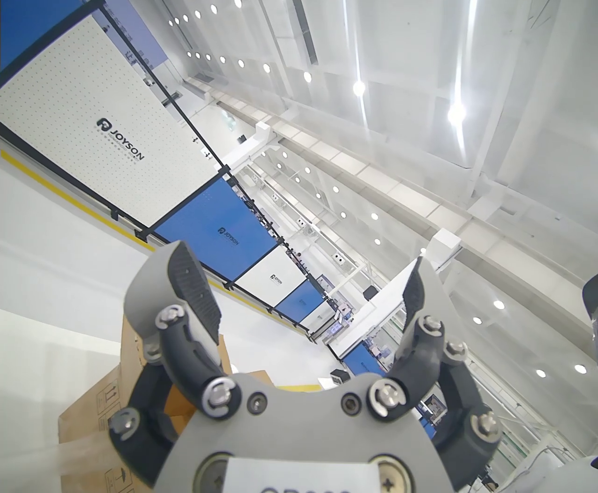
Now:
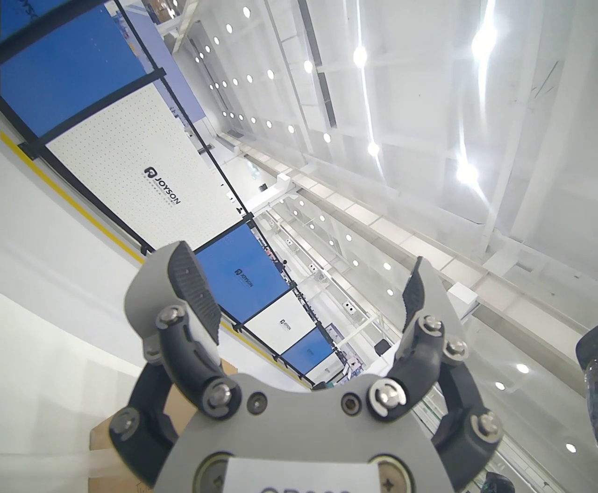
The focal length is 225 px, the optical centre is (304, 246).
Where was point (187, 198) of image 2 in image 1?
[152, 153]
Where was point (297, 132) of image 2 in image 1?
[274, 72]
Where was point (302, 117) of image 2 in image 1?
[278, 53]
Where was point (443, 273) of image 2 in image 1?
[428, 220]
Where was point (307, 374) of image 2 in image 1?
[301, 322]
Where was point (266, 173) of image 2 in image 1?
[243, 123]
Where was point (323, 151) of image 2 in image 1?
[303, 93]
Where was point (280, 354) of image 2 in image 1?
[274, 306]
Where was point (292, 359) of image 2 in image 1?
[286, 310]
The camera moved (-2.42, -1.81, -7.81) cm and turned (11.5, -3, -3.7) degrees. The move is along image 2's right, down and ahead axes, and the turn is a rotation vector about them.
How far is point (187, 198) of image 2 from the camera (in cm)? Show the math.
In image 1: (152, 153)
Lens distortion: too large to triangulate
Depth by eye ≈ 219.3 cm
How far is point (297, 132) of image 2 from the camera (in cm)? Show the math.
In image 1: (274, 72)
Lens distortion: too large to triangulate
Depth by eye ≈ 1294.7 cm
